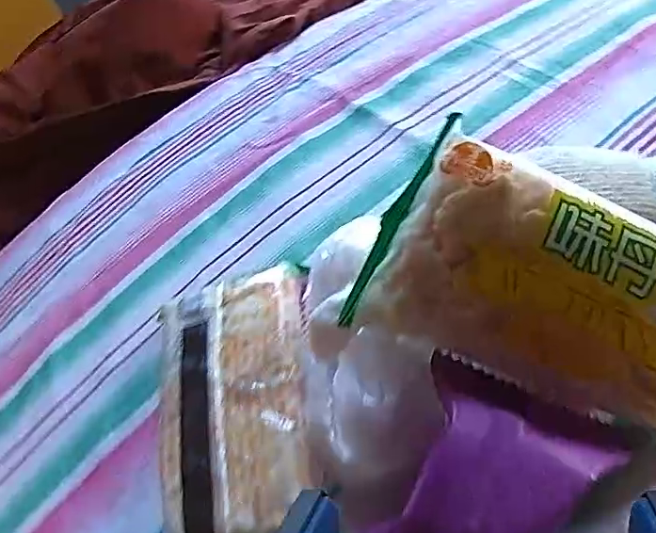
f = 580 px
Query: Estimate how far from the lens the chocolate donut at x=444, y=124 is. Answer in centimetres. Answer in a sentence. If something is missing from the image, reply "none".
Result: none
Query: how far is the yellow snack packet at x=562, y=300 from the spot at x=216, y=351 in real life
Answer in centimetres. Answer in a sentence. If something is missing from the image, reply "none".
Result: The segment joining the spot at x=216, y=351 and the yellow snack packet at x=562, y=300 has a length of 10.8 centimetres.
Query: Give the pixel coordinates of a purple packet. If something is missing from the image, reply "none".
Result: x=487, y=508
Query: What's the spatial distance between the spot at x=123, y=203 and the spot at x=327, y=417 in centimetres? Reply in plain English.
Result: Straight-line distance, the spot at x=123, y=203 to the spot at x=327, y=417: 18.5 centimetres.
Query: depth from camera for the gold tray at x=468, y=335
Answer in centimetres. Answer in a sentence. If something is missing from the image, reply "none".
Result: none
